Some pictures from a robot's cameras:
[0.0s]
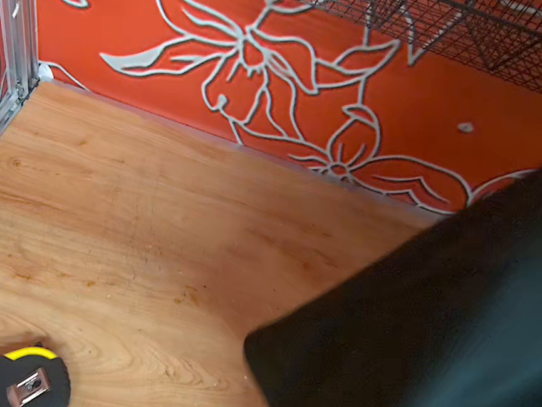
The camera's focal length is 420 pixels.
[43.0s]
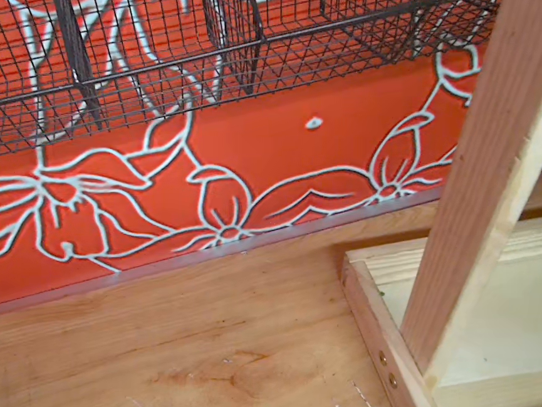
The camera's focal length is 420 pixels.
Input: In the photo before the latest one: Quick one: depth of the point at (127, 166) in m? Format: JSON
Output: {"result_m": 0.533}
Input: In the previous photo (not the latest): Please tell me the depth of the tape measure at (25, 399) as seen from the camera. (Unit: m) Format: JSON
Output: {"result_m": 0.314}
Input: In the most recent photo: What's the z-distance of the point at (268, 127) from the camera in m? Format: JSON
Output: {"result_m": 0.494}
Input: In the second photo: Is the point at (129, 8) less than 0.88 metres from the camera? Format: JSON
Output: {"result": true}
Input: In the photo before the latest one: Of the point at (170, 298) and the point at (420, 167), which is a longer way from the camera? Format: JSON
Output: {"result": "point at (420, 167)"}
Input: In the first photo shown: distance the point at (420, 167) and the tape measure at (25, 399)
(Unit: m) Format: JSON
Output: {"result_m": 0.584}
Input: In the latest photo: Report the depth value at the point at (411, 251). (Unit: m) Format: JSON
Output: {"result_m": 0.492}
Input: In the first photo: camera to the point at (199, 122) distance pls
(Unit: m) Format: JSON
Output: {"result_m": 0.635}
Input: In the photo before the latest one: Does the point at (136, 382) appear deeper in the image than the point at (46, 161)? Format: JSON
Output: {"result": false}
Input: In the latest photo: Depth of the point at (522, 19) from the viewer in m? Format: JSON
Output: {"result_m": 0.226}
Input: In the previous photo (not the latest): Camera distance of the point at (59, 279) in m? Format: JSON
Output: {"result_m": 0.414}
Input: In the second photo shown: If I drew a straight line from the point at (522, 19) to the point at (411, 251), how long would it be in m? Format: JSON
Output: {"result_m": 0.297}
